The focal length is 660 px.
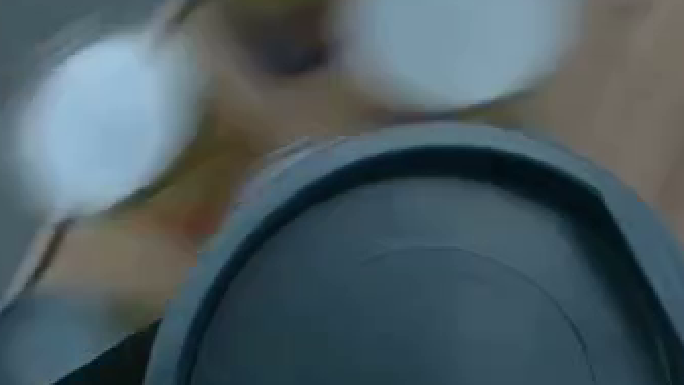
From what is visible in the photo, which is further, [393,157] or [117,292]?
[117,292]

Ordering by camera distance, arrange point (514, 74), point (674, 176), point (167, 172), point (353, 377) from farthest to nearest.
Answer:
point (674, 176) → point (167, 172) → point (514, 74) → point (353, 377)

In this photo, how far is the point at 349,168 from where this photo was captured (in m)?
0.078

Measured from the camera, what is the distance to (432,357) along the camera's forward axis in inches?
3.09

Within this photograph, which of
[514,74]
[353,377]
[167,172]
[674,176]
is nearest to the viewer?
[353,377]

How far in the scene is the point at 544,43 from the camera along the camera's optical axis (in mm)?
199

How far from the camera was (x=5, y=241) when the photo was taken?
134.1cm

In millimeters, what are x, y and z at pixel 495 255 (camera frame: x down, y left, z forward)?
(8, -19, 80)

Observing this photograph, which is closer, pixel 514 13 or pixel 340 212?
pixel 340 212

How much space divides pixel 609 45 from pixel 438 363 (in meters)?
0.303

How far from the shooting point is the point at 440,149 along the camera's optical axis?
0.079 meters

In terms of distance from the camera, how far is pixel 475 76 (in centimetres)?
20.2

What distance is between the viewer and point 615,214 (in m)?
0.075

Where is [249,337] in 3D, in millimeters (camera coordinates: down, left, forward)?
(17, 11, 78)

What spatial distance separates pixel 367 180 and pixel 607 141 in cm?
28.0

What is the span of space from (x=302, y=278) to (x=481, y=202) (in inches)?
0.94

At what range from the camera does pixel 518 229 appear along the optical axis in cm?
8.1

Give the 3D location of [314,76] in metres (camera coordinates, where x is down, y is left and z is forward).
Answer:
(-0.055, 0.013, 0.316)

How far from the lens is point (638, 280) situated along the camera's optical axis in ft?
0.253

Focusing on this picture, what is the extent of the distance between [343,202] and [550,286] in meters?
0.027

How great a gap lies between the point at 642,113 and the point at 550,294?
0.282m
